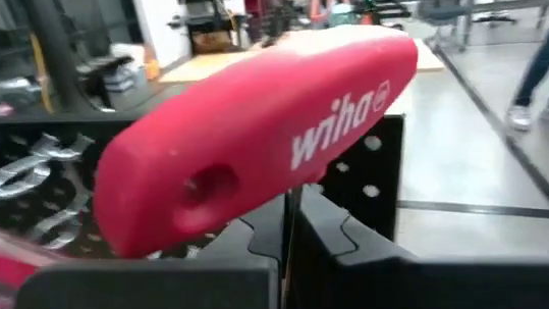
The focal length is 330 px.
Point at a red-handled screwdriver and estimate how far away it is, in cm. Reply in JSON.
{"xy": [256, 137], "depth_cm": 5.8}
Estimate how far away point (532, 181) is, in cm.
190.9
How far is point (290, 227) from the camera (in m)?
0.089
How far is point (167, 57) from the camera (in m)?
5.394
